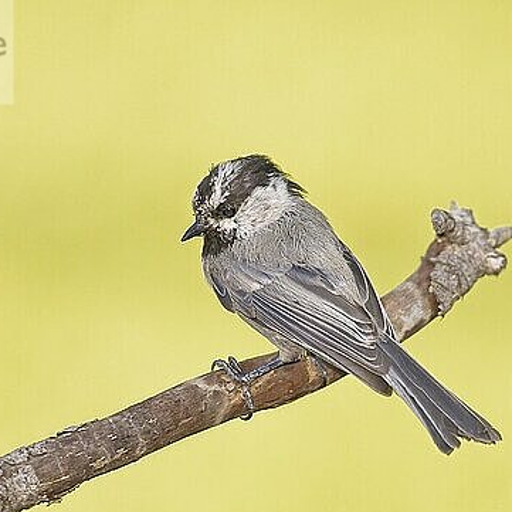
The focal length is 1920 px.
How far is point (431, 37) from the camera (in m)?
0.725
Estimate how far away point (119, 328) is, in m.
0.724
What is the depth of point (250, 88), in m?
0.721
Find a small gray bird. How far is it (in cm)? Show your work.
Pixel: (309, 294)
Opposite edges: (199, 183), (457, 444)
Apparent size = sqrt((457 - 199)**2 + (444 - 183)**2) = 367 px
True size ~ 11.3 cm
Distance = focal length * true size / apparent size = 1920 * 11.3 / 367 = 59.1 cm
